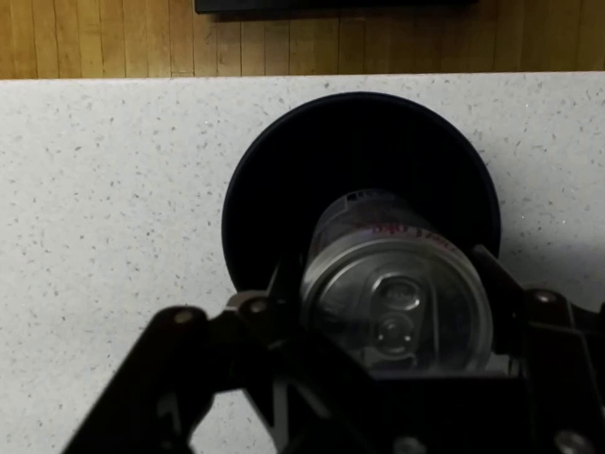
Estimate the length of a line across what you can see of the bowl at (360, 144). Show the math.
Physical size ≈ 11.9 cm
Edges: (224, 202), (484, 164)
Size in pixels = √((484 - 224)² + (202 - 164)²) = 263 px
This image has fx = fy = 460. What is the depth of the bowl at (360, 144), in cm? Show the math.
Distance = focal length × physical size / size in pixels = 460 × 11.9 / 263 = 20.8 cm
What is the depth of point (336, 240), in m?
0.145
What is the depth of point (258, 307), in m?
0.123
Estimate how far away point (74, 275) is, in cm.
28.7
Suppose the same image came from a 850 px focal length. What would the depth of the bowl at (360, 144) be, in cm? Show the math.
Distance = focal length × physical size / size in pixels = 850 × 11.9 / 263 = 38.5 cm
